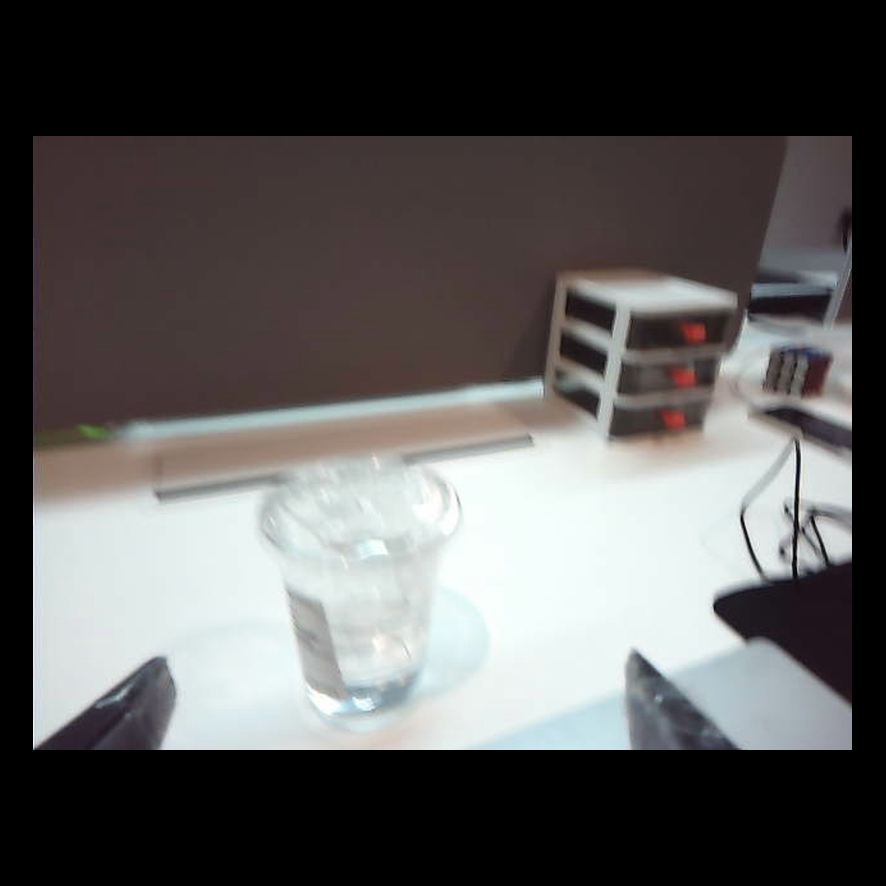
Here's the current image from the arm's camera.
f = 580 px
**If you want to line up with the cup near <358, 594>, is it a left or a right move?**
left

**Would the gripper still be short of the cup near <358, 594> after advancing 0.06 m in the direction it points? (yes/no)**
Yes

